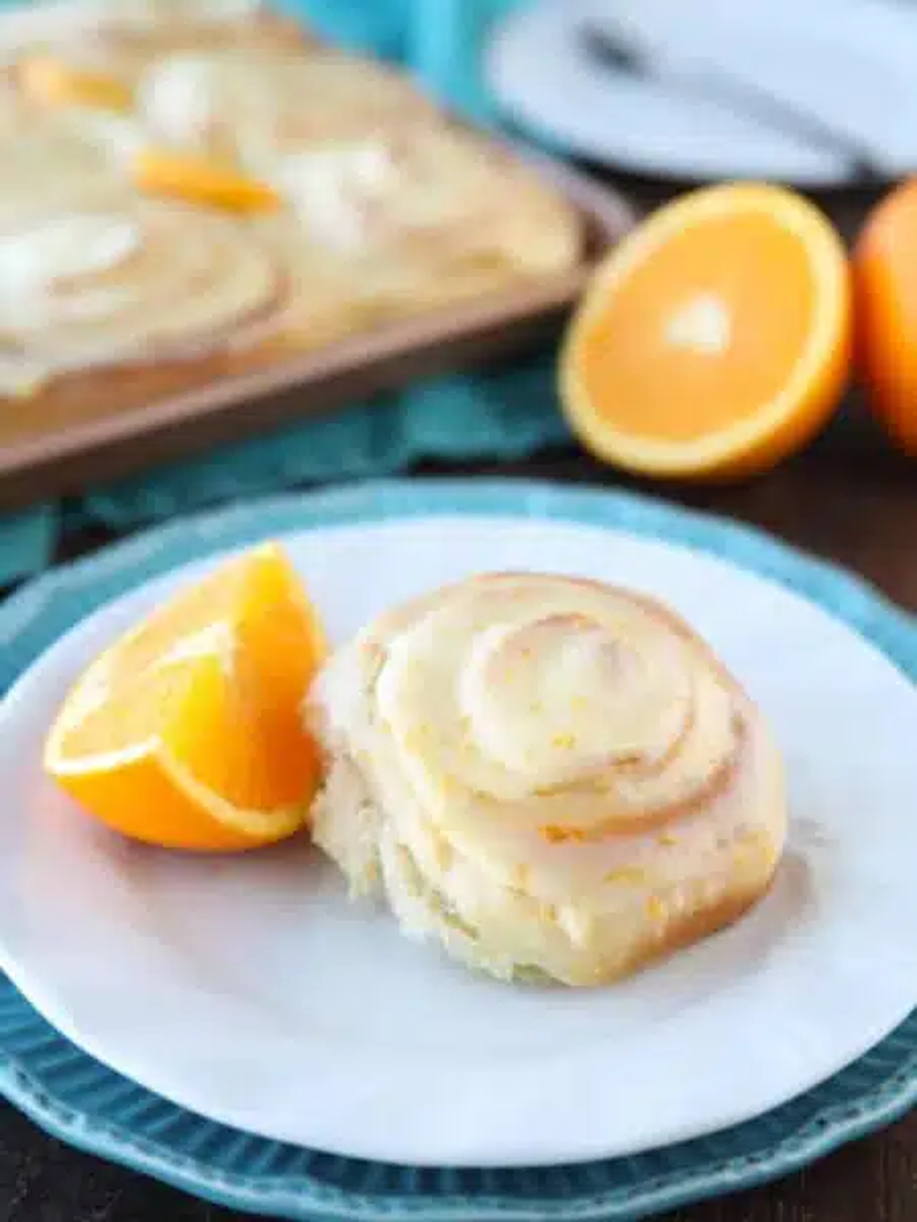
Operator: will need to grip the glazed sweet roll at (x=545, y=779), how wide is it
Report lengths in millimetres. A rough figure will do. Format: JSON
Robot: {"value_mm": 93}
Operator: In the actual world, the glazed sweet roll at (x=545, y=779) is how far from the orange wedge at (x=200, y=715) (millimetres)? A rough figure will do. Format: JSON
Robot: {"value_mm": 71}
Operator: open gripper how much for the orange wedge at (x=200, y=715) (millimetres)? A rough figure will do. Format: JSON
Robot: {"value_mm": 49}
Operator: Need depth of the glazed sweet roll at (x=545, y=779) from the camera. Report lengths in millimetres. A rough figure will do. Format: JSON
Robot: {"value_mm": 504}
